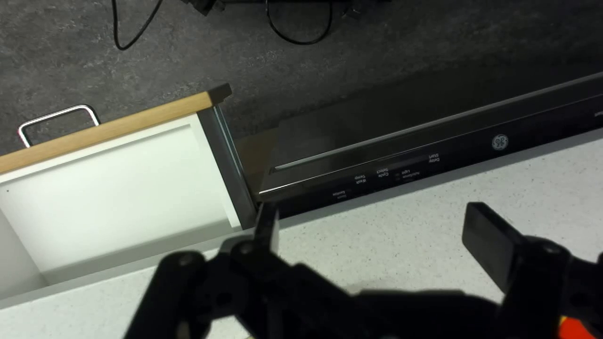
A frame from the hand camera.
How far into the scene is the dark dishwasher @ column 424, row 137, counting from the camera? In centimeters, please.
Around 48.2 cm.
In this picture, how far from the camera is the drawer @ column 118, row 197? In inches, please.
Around 19.5 in.
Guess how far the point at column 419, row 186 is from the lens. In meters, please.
Around 0.402 m.
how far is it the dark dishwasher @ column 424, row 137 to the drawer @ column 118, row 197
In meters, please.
Around 0.443 m.
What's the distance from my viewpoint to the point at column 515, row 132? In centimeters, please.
Around 43.9 cm.
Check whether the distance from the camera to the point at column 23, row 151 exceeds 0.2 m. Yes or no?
Yes.
